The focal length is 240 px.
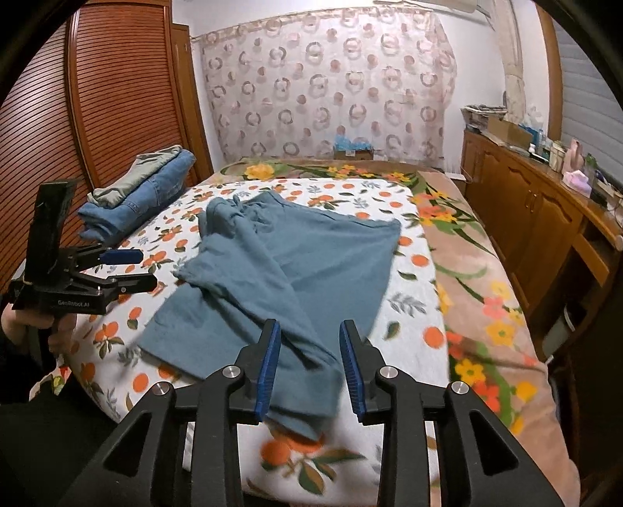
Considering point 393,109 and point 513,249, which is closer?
point 513,249

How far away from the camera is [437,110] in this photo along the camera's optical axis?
130.6 cm

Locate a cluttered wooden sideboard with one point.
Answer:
(537, 210)

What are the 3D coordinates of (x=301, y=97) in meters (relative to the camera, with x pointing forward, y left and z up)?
(1.515, 0.038, 1.291)

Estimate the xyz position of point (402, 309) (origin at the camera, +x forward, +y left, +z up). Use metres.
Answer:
(0.186, -0.076, -0.031)

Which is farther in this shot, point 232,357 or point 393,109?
point 393,109

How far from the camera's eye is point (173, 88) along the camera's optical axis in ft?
2.847

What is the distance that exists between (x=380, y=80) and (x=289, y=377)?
1897 mm

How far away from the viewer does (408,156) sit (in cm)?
159.5

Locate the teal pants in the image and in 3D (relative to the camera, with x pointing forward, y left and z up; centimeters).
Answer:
(280, 273), at (21.6, 2.3, -0.3)

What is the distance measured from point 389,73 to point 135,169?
5.699 ft

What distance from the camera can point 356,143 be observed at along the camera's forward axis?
1612 millimetres

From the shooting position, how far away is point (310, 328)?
6.64 inches

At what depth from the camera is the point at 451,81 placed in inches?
44.33

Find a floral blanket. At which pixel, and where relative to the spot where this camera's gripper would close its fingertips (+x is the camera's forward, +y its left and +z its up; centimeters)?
(487, 296), offset (32.5, -41.4, -2.5)

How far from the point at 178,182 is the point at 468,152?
6.058ft

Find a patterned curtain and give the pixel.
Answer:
(331, 85)

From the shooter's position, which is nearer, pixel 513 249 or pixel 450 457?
pixel 450 457

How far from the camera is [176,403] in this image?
0.063 m

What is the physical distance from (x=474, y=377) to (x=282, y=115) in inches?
77.43

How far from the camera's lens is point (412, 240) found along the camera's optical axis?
0.251 meters
